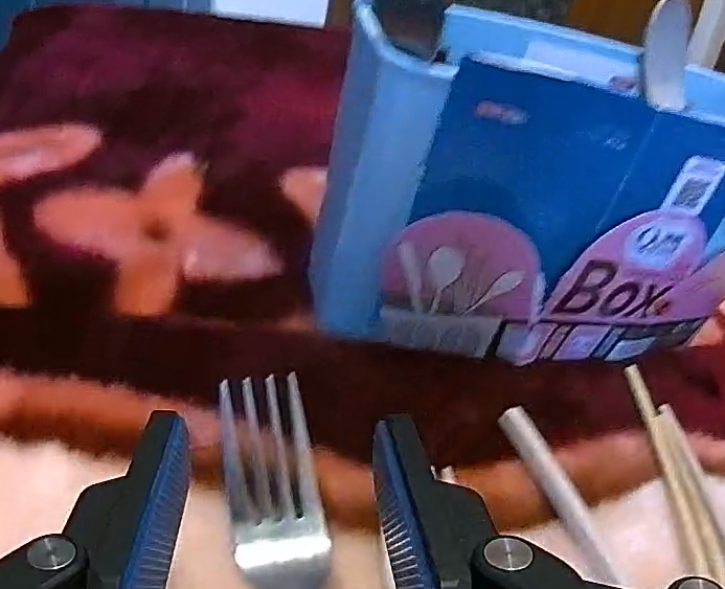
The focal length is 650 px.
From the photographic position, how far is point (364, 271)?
216 mm

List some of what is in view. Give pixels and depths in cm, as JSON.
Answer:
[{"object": "box", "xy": [530, 197], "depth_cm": 18.9}, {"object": "fork", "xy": [275, 494], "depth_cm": 17.7}]

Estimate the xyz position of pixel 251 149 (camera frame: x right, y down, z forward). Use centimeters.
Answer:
(-5.5, -7.2, 31.2)

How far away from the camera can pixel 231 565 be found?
0.160 metres

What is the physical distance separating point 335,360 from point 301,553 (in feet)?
0.240

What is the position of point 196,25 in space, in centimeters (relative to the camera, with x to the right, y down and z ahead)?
(-11.8, -19.6, 43.1)

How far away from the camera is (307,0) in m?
1.443

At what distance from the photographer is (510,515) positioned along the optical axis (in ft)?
0.618

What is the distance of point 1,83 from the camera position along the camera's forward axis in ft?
1.040

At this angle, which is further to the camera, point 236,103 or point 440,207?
point 236,103

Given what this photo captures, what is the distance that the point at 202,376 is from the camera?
20.2cm

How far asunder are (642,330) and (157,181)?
0.219 metres

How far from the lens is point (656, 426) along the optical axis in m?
0.224

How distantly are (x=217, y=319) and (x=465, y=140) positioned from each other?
0.119 metres

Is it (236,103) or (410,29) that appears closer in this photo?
(410,29)

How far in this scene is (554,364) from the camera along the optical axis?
24.3 centimetres

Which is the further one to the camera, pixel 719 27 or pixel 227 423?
pixel 719 27

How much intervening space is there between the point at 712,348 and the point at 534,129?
6.76 inches
